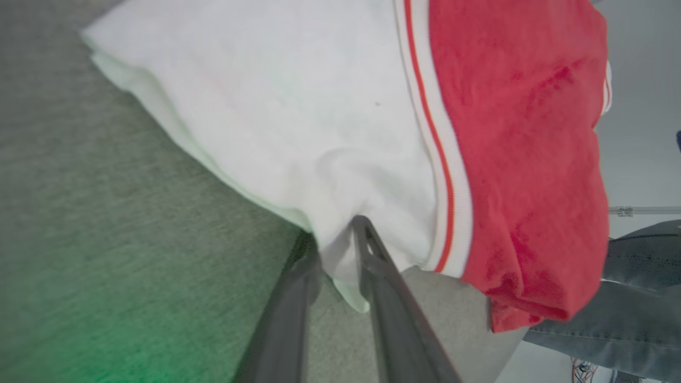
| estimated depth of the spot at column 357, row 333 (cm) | 11.0 |
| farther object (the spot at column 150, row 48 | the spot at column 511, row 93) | spot at column 511, row 93 |
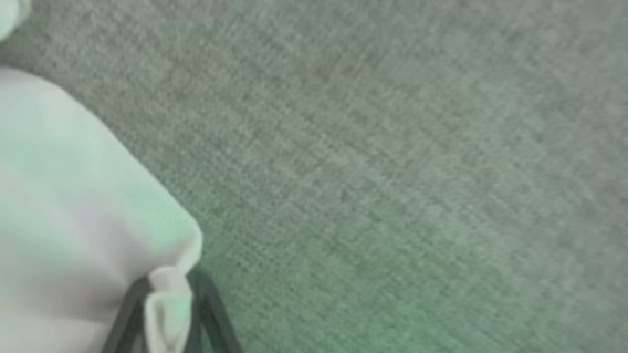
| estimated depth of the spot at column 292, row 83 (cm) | 9.5 |
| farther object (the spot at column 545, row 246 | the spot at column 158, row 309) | spot at column 545, row 246 |
